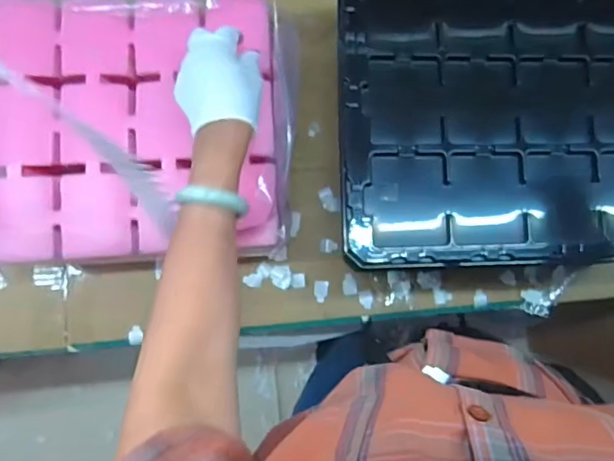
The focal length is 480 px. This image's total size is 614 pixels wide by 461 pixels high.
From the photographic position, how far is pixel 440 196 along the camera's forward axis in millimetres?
475

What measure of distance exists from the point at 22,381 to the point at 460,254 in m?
1.485

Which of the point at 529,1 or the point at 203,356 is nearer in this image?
the point at 203,356

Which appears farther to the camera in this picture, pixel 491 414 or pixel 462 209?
pixel 462 209

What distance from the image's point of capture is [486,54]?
0.486m

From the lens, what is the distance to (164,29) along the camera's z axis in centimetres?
58.6

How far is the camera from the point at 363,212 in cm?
47.5

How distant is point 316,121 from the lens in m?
0.678

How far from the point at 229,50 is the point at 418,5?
8.10 inches

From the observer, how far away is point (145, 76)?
59.6cm

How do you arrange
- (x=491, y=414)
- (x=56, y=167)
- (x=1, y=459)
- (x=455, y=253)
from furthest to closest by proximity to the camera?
(x=1, y=459)
(x=56, y=167)
(x=455, y=253)
(x=491, y=414)

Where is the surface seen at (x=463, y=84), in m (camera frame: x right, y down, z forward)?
(0.167, -0.154, 0.483)

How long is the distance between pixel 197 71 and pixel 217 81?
0.021m

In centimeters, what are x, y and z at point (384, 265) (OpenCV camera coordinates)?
(7.9, 3.4, 46.4)

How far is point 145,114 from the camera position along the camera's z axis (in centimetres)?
58.8

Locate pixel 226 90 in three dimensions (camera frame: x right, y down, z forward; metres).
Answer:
(-0.074, -0.138, 0.486)

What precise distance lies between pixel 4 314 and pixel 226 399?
42.4 cm

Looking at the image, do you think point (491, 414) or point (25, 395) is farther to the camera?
point (25, 395)

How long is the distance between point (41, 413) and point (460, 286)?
1.376 metres

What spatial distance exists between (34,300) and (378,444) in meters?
0.570

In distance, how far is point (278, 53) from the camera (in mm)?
580

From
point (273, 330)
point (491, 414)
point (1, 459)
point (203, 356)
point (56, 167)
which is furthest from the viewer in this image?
point (1, 459)

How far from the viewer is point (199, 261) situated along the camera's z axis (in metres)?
0.423
